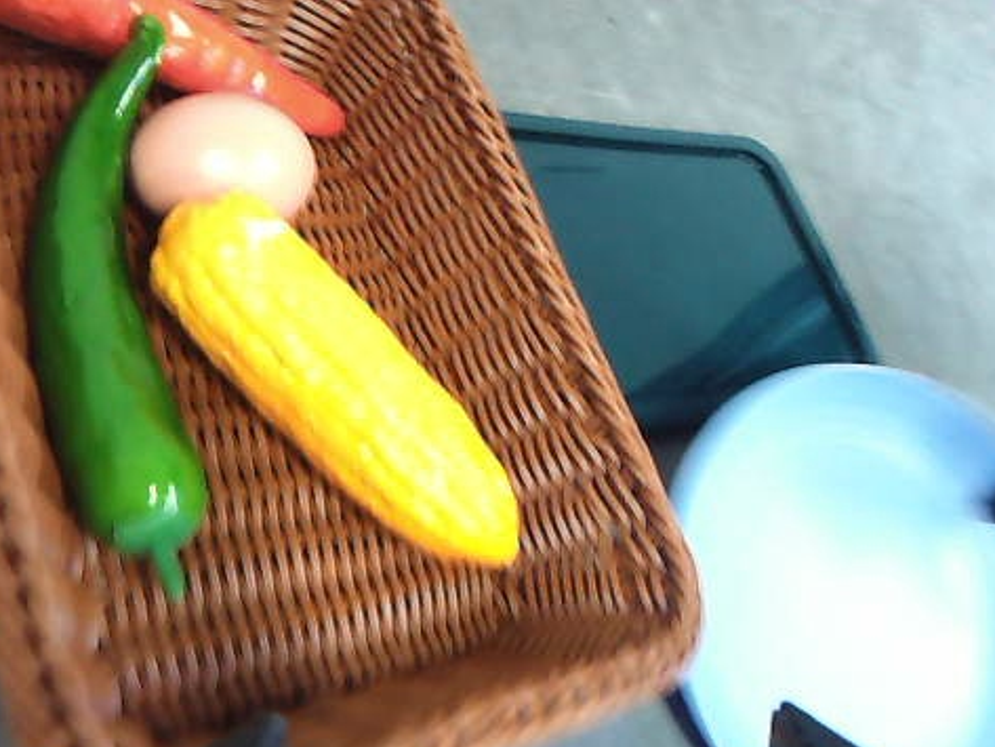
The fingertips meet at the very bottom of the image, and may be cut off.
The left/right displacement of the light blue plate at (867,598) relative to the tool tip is 15.8 centimeters to the right.
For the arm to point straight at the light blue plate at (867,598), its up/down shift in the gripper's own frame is 12.9 centimeters down.
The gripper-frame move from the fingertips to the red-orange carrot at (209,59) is 10.7 centimeters to the left, 9.7 centimeters up and 24.3 centimeters forward.
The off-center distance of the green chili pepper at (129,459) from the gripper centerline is 10.5 centimeters to the left.
